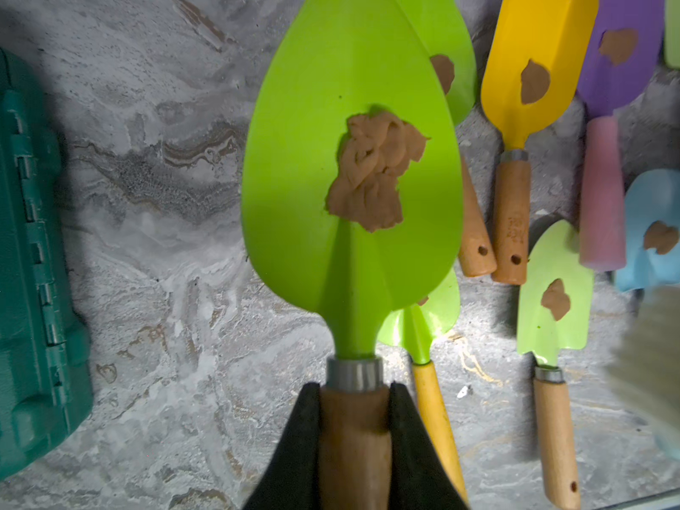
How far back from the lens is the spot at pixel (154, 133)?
around 20.8 cm
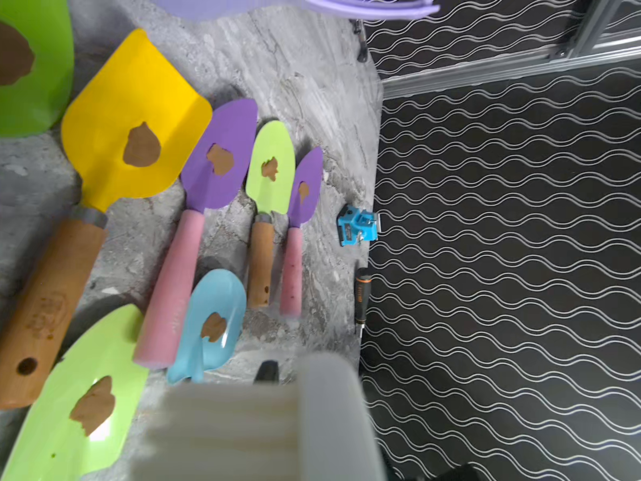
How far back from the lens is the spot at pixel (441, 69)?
around 66.5 cm
